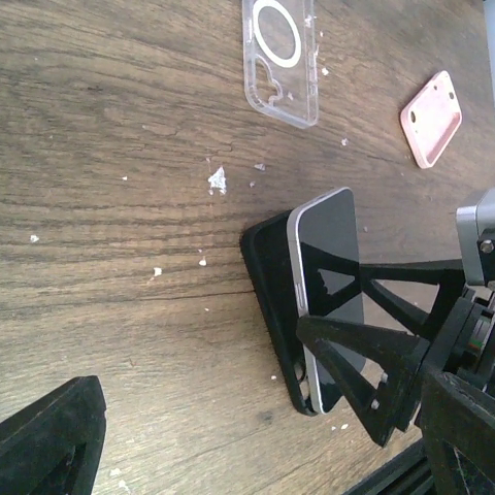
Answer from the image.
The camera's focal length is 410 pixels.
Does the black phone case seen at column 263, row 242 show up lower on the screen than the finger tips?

No.

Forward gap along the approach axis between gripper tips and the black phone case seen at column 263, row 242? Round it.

Approximately 0.19 m.

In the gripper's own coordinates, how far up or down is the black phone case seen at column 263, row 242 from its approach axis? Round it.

Down: 0.04 m.

